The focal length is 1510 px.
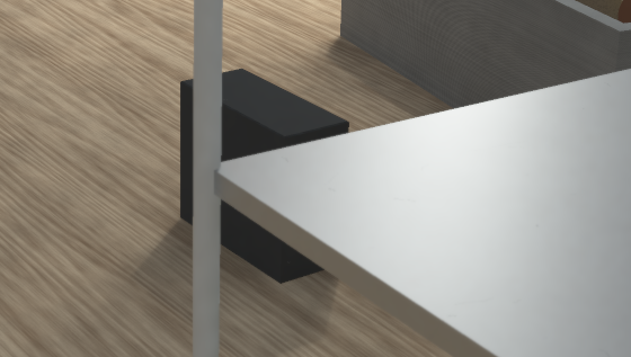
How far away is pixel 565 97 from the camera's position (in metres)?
0.636

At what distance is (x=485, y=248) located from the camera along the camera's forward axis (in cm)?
49.9

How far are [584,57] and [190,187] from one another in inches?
10.84

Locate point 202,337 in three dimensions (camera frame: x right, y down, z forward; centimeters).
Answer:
(-4.3, 6.1, 57.8)

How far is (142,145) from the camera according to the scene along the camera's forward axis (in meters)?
1.069

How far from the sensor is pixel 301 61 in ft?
4.095

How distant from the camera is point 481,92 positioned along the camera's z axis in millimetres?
1119

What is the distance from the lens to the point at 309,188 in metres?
0.539

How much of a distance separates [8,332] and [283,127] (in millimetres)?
190

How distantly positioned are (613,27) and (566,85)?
1.082 feet

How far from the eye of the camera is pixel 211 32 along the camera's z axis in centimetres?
53.0

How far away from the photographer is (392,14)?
1224 mm

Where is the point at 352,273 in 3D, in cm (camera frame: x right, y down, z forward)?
(1.2, 3.1, 48.9)

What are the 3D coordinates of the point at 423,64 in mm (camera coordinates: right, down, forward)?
(85, -90, 1191)

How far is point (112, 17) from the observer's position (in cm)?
134.0
